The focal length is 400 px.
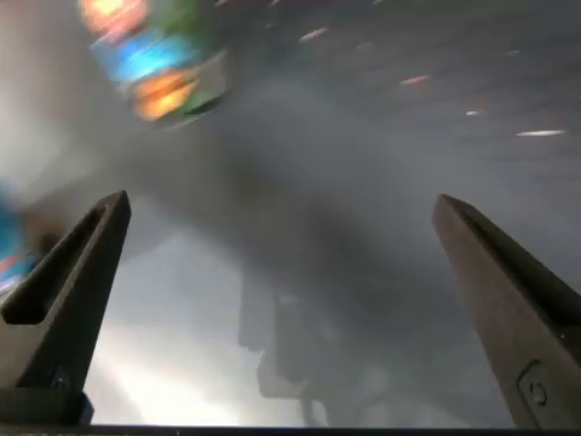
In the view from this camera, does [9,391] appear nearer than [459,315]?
Yes

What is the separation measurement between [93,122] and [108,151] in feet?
0.114

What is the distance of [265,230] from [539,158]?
17.7 cm

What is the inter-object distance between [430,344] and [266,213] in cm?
12.9

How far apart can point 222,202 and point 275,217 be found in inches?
1.57

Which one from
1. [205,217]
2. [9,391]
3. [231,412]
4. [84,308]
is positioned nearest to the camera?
[9,391]

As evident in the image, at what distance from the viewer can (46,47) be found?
13.47 inches

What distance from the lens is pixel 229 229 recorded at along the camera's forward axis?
269 millimetres

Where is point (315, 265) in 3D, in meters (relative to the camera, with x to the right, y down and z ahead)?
(0.015, 0.031, 0.258)

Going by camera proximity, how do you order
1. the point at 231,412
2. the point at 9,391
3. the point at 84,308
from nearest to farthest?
the point at 9,391 < the point at 84,308 < the point at 231,412

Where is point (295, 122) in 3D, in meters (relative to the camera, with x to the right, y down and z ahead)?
(0.004, -0.072, 0.299)

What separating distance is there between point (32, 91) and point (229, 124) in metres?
0.186

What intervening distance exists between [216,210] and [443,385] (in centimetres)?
17.7

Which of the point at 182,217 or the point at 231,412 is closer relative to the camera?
the point at 231,412

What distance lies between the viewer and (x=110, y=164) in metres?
0.294

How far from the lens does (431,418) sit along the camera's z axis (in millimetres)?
222

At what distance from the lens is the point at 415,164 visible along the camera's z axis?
0.279 meters

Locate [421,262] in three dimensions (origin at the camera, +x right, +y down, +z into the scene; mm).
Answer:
(81, 28, 255)

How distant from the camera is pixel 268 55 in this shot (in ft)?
1.046

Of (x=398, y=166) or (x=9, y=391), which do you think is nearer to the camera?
(x=9, y=391)

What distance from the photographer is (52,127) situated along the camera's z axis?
1.020 feet

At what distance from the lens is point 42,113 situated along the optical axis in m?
0.318

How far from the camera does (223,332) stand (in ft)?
0.789
